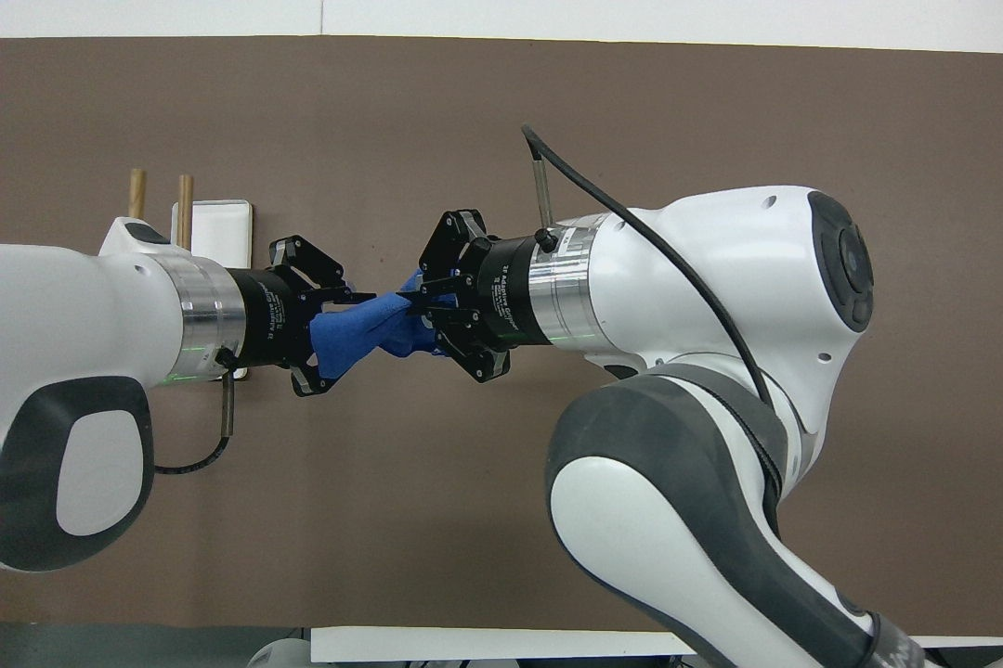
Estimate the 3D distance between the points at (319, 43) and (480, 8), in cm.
22.9
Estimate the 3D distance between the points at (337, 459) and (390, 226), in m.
0.321
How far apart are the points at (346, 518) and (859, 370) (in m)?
0.706
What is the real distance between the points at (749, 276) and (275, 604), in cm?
79.9
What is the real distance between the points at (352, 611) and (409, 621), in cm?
7.3
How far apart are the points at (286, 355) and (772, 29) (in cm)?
77.4
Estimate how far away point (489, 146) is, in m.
0.879
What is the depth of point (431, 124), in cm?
87.9
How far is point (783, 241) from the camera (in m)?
0.289
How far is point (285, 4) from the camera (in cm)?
89.0
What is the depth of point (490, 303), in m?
0.414
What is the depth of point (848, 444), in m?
0.842
